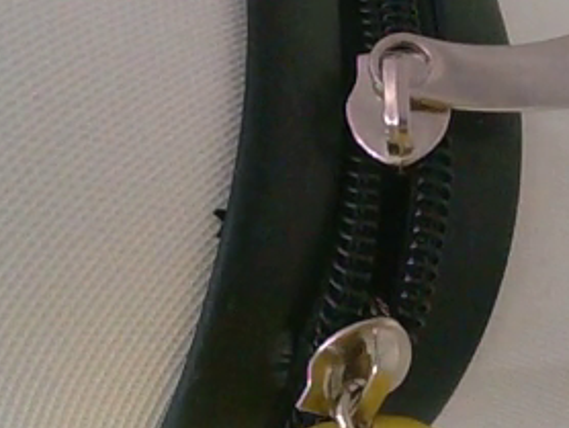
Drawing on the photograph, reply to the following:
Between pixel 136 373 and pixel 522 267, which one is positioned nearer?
pixel 136 373

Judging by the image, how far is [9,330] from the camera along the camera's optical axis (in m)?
0.09

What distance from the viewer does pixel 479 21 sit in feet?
0.37

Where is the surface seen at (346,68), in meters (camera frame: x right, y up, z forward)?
(0.008, 0.018, 0.101)

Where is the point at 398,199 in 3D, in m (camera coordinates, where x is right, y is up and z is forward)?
(0.014, 0.002, 0.097)

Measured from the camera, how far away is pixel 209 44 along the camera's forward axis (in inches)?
3.93

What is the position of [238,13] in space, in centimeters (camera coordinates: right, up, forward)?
(-0.6, 2.6, 10.2)

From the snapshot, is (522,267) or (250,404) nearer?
(250,404)

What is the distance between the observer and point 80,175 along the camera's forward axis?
93 millimetres

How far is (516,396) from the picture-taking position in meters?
0.12

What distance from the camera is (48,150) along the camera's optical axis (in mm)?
92

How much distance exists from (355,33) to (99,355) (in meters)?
0.05

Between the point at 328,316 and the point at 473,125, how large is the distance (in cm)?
3.1

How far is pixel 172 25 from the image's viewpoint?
99 millimetres

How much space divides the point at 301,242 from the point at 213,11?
31 millimetres

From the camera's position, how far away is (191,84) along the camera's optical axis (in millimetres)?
98

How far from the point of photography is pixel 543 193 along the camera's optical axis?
12.1 cm

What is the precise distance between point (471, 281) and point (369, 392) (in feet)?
0.07

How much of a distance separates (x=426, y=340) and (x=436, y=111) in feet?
0.09

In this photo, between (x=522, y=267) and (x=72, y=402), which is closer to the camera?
(x=72, y=402)

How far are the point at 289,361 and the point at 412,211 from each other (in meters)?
0.02
